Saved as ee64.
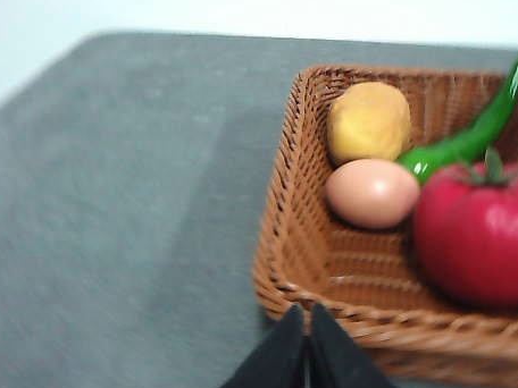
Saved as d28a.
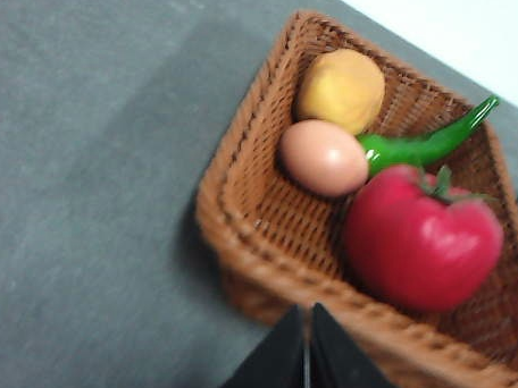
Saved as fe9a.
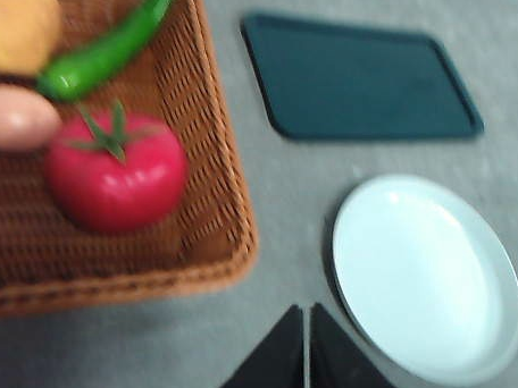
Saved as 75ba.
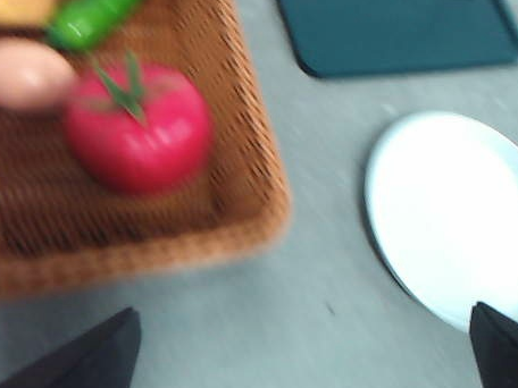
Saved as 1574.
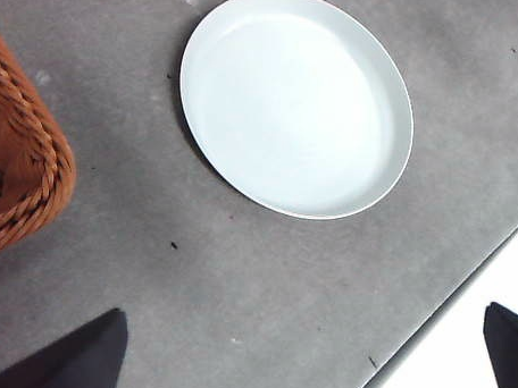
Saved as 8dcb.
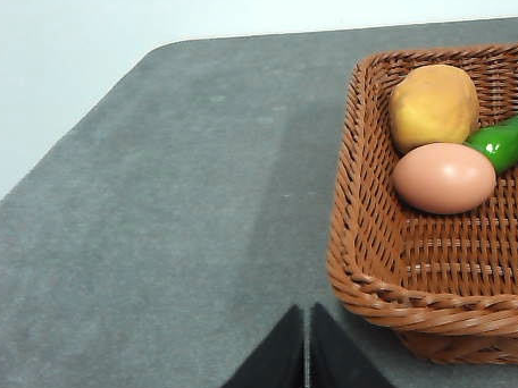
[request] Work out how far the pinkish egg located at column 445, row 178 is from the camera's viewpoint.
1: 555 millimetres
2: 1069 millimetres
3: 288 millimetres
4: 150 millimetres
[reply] 3: 288 millimetres
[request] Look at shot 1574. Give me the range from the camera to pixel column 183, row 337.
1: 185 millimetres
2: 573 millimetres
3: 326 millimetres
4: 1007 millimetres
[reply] 3: 326 millimetres
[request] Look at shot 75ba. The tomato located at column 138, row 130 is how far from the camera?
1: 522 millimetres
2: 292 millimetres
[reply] 2: 292 millimetres
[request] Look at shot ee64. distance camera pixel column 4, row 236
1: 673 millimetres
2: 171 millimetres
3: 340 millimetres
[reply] 3: 340 millimetres
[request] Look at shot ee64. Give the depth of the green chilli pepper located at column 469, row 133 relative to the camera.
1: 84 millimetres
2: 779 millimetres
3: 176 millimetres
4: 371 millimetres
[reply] 4: 371 millimetres
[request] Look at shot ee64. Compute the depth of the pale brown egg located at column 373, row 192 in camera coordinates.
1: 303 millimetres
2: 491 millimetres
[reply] 1: 303 millimetres
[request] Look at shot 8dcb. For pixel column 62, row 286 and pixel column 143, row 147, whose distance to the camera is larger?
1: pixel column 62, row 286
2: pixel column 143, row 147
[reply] 2: pixel column 143, row 147
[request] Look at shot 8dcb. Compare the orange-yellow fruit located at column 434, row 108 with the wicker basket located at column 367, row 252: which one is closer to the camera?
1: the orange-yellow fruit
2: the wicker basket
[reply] 2: the wicker basket
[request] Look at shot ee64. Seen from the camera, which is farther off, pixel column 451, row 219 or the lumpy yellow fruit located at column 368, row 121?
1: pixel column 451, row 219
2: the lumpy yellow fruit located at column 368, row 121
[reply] 2: the lumpy yellow fruit located at column 368, row 121
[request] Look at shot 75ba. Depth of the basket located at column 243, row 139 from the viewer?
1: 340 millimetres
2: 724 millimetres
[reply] 1: 340 millimetres
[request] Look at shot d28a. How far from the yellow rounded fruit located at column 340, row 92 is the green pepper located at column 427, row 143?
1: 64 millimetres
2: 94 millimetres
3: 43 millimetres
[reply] 2: 94 millimetres
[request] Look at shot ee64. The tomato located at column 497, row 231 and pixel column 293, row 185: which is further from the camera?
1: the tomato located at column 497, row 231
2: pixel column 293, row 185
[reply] 2: pixel column 293, row 185
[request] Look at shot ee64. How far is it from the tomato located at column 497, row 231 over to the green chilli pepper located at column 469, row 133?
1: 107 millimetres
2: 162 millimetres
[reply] 2: 162 millimetres
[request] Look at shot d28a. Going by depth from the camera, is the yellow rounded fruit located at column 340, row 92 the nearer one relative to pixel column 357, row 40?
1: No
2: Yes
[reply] 2: Yes
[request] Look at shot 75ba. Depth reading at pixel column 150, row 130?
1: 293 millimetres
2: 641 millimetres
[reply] 1: 293 millimetres
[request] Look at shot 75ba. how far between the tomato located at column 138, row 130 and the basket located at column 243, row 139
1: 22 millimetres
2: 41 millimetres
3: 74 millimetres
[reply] 3: 74 millimetres
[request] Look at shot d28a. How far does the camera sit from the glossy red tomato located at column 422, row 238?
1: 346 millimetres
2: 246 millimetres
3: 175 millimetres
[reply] 2: 246 millimetres
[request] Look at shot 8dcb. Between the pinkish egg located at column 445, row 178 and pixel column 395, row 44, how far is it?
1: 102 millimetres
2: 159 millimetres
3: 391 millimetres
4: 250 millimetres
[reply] 3: 391 millimetres
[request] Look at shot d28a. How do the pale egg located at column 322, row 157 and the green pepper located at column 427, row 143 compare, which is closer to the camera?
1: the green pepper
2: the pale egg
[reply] 2: the pale egg
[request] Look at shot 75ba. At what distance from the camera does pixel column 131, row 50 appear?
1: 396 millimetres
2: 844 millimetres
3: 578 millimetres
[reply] 1: 396 millimetres
